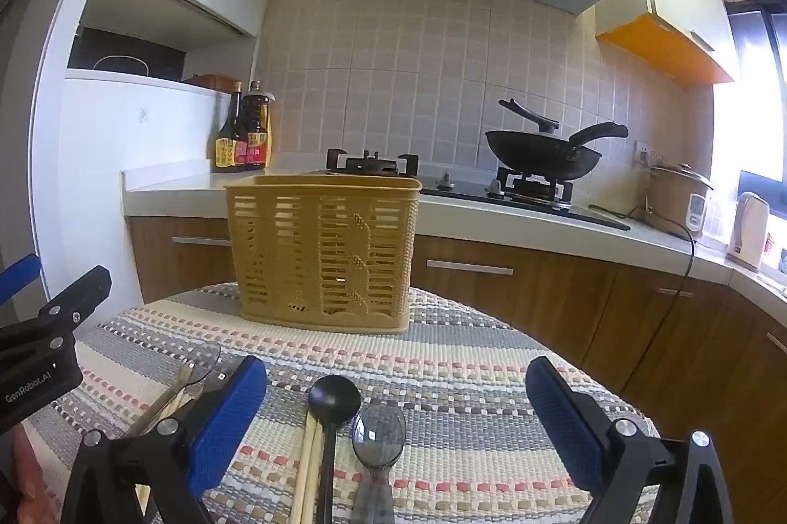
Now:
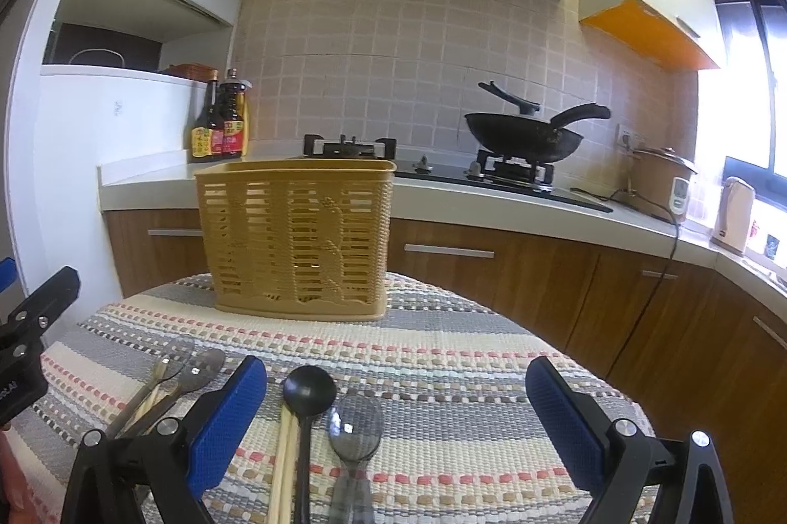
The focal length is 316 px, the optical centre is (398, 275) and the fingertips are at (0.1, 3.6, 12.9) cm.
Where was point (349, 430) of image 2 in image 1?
[373, 437]
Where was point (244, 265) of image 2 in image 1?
[272, 275]
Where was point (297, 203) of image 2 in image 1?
[325, 217]
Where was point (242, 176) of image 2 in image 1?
[272, 190]
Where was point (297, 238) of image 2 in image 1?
[324, 252]
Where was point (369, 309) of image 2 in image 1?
[392, 322]
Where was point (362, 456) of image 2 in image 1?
[384, 463]
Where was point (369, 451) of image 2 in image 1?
[391, 458]
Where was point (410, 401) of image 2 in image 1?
[431, 411]
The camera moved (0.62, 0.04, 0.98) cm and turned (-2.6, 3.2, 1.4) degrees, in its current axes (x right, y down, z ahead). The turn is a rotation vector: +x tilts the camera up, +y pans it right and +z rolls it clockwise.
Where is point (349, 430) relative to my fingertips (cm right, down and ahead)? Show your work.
Match in image 1: (373, 437)
Lens distortion: too large to triangulate
Depth by eye: about 18.4 cm
Right of the camera: about -3.2 cm
Down from the camera: about 10.0 cm
Offset = (right, down, depth) - fingertips = (-3.2, 10.0, 18.4) - (0.1, 3.6, 12.9) = (-3.3, 6.4, 5.5) cm
Between the fingers? no
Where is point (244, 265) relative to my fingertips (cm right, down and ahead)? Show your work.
Match in image 1: (272, 275)
Lens distortion: small
Without the rotation = (272, 275) rotated by (2.6, -3.2, -1.4) degrees = (251, 264)
Disparity in x = 251 - 244 = 7 px, too small to triangulate
Depth by eye: about 27.3 cm
Right of the camera: about -14.5 cm
Down from the camera: about -1.0 cm
Offset = (right, down, depth) - fingertips = (-14.5, -1.0, 27.3) - (0.1, 3.6, 12.9) = (-14.6, -4.6, 14.4) cm
Between the fingers? no
